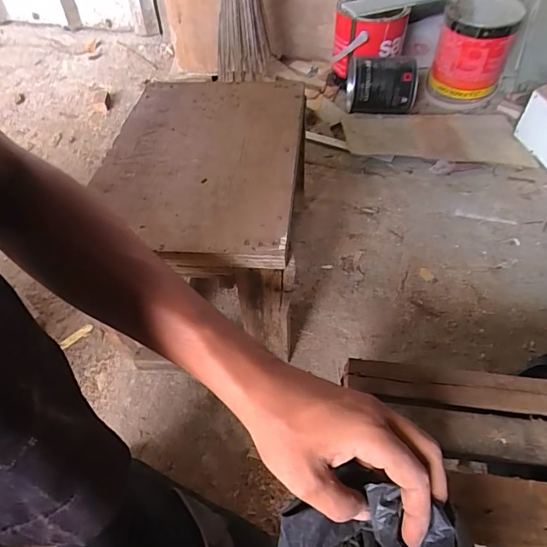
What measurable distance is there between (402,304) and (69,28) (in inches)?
50.60

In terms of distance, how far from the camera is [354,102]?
0.858m

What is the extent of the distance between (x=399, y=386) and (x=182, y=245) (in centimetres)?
22.9

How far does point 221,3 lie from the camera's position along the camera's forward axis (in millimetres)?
863

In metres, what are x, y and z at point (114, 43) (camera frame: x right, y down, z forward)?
(-0.468, -0.679, 1.236)

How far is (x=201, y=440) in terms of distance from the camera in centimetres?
49.1

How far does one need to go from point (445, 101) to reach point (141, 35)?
2.926ft

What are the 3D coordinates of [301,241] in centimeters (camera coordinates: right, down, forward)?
(4.6, -5.2, 68.1)

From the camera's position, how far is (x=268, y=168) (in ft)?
1.483

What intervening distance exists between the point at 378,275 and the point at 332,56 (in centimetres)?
58.1

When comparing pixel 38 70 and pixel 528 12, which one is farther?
pixel 38 70

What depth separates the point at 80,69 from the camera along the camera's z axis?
1136 millimetres

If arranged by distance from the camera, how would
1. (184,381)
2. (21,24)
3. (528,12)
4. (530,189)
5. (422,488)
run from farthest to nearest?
(21,24) → (528,12) → (530,189) → (184,381) → (422,488)

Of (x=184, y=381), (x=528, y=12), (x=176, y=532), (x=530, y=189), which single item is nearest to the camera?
(x=176, y=532)

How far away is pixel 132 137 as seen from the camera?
19.81 inches

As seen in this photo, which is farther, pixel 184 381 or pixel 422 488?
pixel 184 381

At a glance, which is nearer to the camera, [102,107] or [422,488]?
[422,488]

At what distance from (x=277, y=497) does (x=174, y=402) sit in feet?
0.546

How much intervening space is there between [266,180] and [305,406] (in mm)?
257

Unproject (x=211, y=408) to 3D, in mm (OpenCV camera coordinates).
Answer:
(-75, 165, 513)

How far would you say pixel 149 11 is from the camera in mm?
1179

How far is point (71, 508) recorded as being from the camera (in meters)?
0.220

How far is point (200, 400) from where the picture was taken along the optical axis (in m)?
0.518
